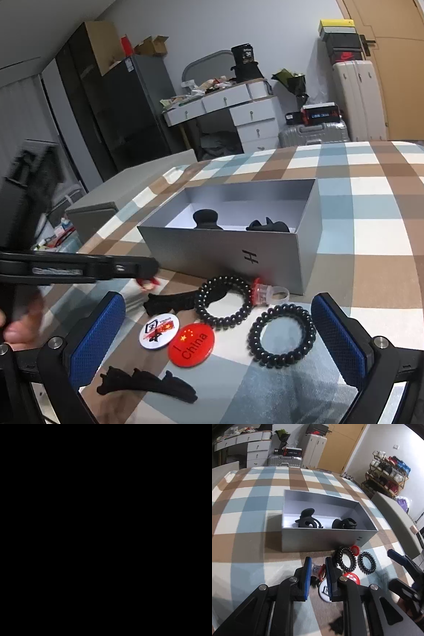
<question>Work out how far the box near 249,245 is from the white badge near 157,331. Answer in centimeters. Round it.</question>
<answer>11 cm</answer>
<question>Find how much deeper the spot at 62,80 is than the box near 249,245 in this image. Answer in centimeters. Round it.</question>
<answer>197 cm</answer>
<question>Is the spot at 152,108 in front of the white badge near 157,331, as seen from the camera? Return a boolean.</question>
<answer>False</answer>
